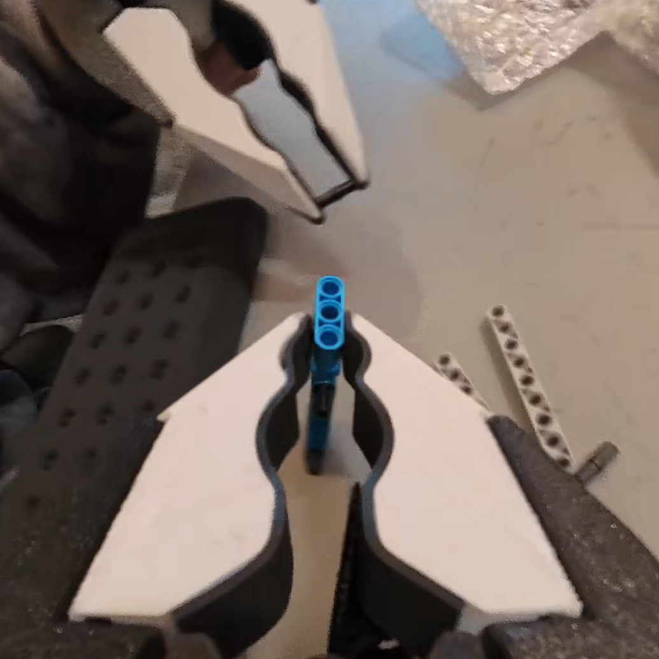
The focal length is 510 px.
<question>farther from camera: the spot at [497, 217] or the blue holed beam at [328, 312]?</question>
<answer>the spot at [497, 217]</answer>
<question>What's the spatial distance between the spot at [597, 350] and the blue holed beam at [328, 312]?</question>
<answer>4 inches</answer>
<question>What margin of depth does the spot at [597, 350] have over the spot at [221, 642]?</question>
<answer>5 inches</answer>
